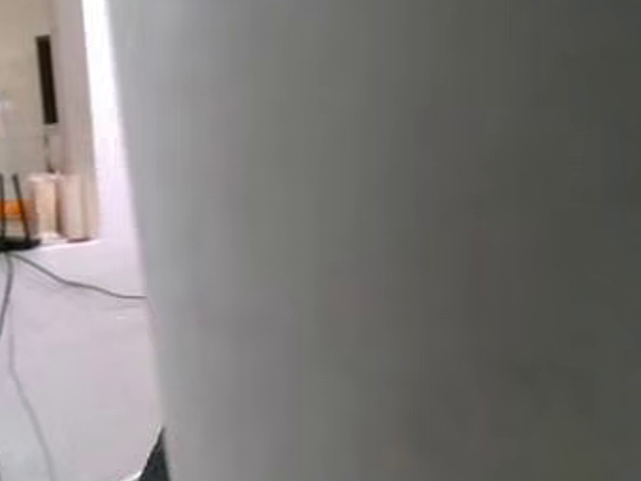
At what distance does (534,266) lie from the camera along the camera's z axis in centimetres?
4.5

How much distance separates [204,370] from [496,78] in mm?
29

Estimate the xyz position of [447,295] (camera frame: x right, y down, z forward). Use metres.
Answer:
(0.008, 0.003, 0.047)

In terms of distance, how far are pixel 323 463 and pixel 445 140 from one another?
2.4 centimetres

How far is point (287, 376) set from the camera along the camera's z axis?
0.052 meters

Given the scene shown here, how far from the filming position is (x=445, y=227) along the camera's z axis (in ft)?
0.150

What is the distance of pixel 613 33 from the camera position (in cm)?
4.2

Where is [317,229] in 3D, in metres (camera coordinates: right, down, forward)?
(0.000, -0.001, 0.048)

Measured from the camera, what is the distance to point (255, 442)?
0.054 metres

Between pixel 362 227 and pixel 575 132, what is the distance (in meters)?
0.013

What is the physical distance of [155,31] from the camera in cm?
5.2

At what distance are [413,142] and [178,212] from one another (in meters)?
0.018

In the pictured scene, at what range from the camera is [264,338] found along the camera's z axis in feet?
0.170

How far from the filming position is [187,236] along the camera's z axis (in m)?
0.054

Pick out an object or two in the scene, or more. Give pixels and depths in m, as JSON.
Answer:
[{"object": "leg", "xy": [479, 338], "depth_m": 0.047}]
